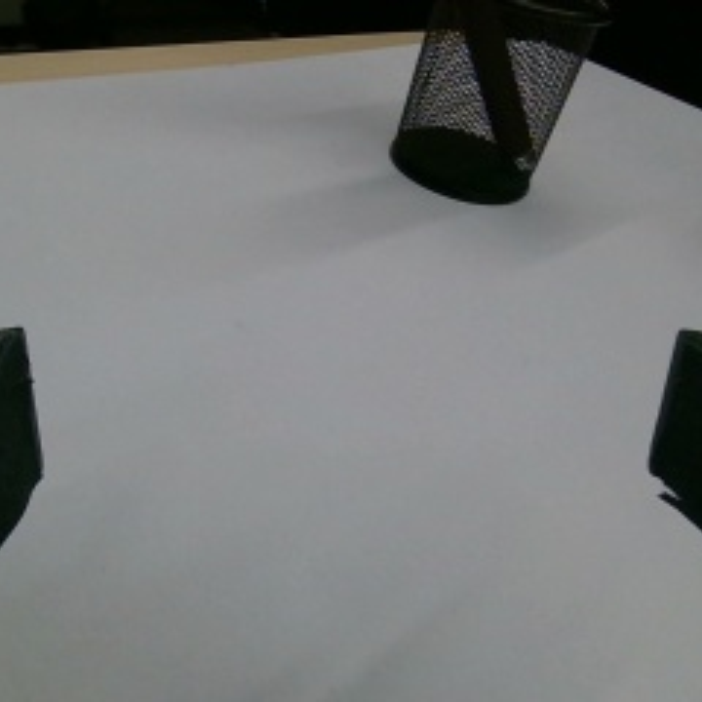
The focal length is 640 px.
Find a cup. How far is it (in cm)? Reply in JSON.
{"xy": [495, 100], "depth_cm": 30.9}
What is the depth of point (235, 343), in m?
0.23
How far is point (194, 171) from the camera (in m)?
0.32
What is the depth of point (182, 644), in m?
0.14
